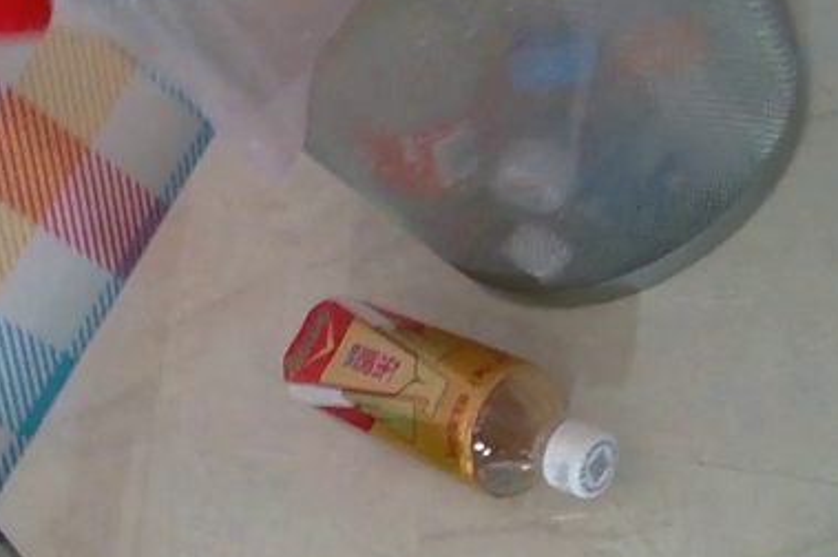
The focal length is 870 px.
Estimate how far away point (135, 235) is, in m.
0.846
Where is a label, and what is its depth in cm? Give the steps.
Position in the image: (385, 372)
Edge pixels: (371, 434), (418, 322)
Size in pixels = √((418 - 371)² + (434 - 322)²) = 121 px
Actual size ≈ 6.0 cm
Distance from the camera = focal length · actual size / size in pixels = 870 · 6.0 / 121 = 43.1 cm
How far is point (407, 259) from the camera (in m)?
0.551
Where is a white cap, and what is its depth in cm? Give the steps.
Position in the image: (582, 454)
Edge pixels: (568, 491), (593, 427)
Size in pixels = √((593 - 568)² + (491 - 427)²) = 69 px
Actual size ≈ 2.8 cm
Distance from the camera = focal length · actual size / size in pixels = 870 · 2.8 / 69 = 35.3 cm
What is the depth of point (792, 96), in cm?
39.7
